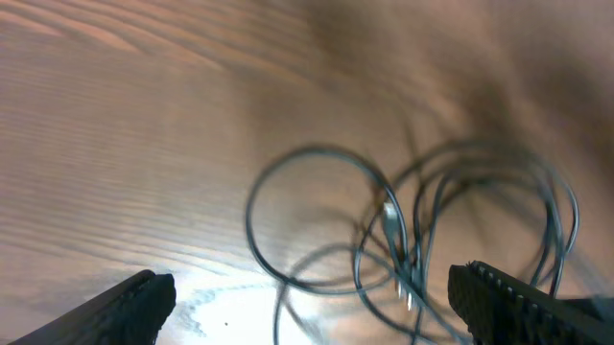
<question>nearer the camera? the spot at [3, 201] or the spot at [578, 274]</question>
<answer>the spot at [3, 201]</answer>
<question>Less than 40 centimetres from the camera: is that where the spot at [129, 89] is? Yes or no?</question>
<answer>yes</answer>
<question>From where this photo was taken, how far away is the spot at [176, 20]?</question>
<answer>about 27.5 centimetres</answer>
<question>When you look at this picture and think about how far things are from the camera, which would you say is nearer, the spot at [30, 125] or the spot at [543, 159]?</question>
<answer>the spot at [30, 125]</answer>
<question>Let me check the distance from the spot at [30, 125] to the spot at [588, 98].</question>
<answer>about 54.3 centimetres</answer>
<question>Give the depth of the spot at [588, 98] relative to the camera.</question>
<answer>about 33.7 centimetres</answer>
